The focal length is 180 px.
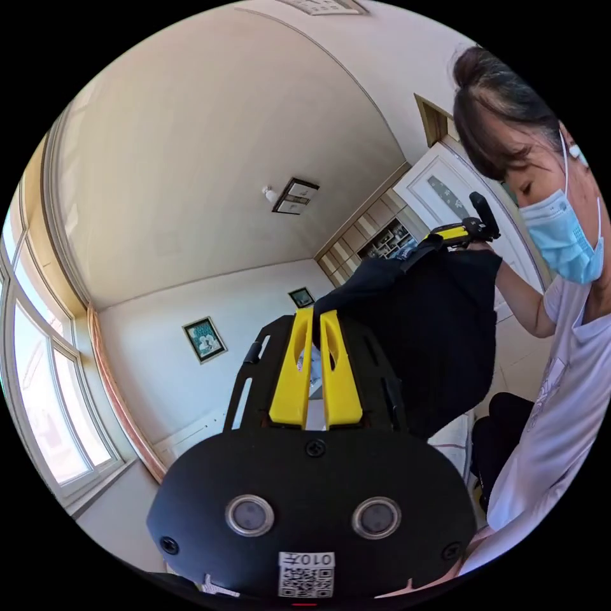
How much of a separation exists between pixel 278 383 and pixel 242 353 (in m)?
2.62

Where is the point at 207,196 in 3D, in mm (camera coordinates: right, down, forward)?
(-1032, -1186, 1440)

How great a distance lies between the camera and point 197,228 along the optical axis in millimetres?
1727

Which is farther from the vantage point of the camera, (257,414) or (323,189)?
(323,189)

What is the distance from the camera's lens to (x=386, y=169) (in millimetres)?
2522

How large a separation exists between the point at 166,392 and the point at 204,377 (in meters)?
0.56

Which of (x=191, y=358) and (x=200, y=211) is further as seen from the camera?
(x=191, y=358)

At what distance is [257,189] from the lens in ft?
5.79

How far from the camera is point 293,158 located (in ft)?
5.17

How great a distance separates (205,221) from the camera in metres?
1.72

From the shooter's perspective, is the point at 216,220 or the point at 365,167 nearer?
the point at 216,220

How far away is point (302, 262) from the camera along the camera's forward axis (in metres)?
4.19

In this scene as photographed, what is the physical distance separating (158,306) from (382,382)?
2945 millimetres

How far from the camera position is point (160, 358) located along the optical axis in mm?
1813

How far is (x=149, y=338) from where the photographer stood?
1.82 m

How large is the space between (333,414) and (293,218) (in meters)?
3.02

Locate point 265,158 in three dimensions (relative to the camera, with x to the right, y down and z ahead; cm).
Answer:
(-43.8, -158.0, 141.4)

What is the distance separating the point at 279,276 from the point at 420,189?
285.6cm

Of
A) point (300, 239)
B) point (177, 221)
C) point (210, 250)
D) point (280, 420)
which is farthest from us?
point (300, 239)

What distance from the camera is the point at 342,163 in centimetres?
200.4

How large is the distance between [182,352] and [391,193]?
463.8 cm

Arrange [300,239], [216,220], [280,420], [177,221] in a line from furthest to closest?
[300,239], [216,220], [177,221], [280,420]

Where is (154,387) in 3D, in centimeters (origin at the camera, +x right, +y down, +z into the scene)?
(-190.8, 95.2, 161.9)
